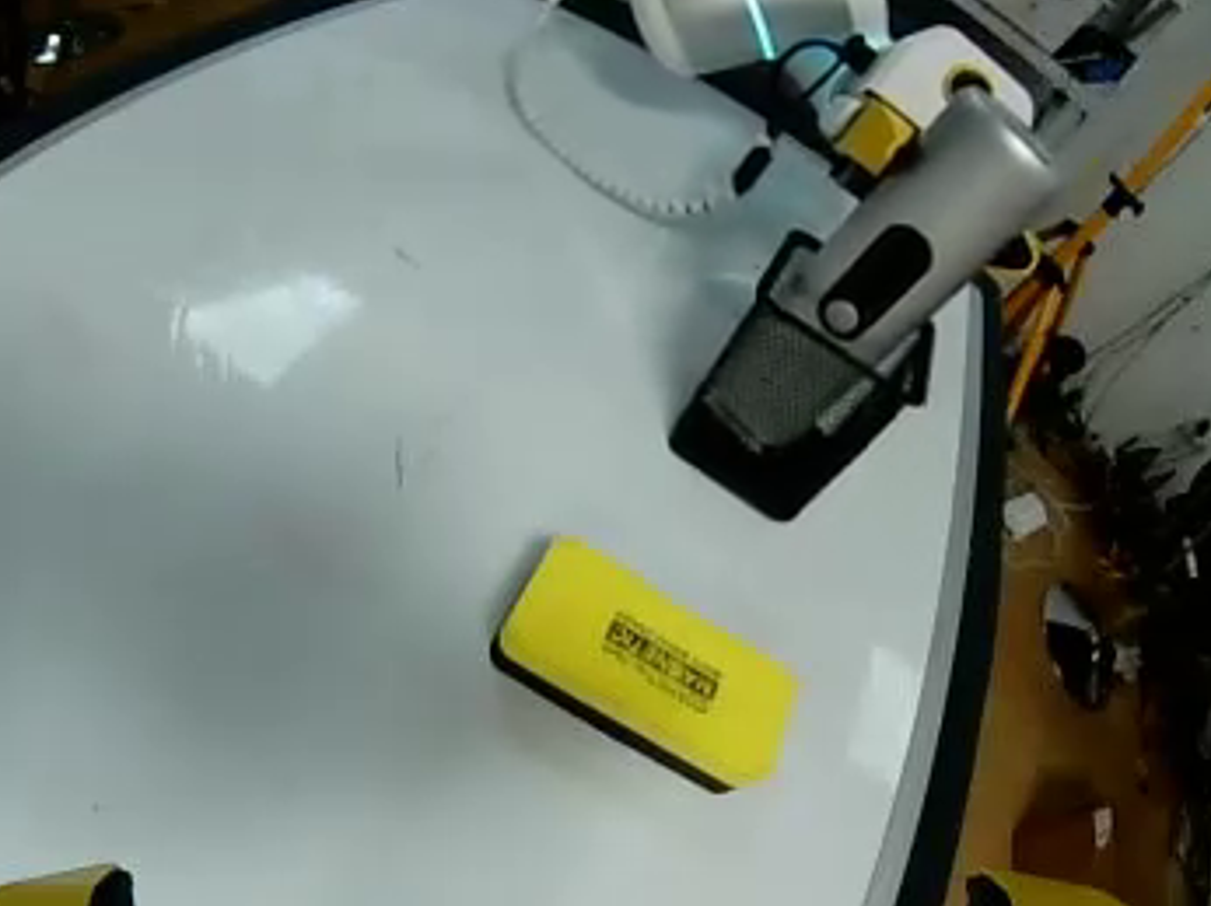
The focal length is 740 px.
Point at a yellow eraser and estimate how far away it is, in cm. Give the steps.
Position in the image: (649, 662)
Opposite edges: (516, 589), (781, 745)
Span in the image = √((781 - 516)² + (745 - 589)²) = 308 px
Real span ≈ 11.7 cm
Depth = focal length × real span / span in the image = 740 × 11.7 / 308 = 28.1 cm
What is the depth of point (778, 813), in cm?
27.3
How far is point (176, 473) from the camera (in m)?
0.253
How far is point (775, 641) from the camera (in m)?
0.309
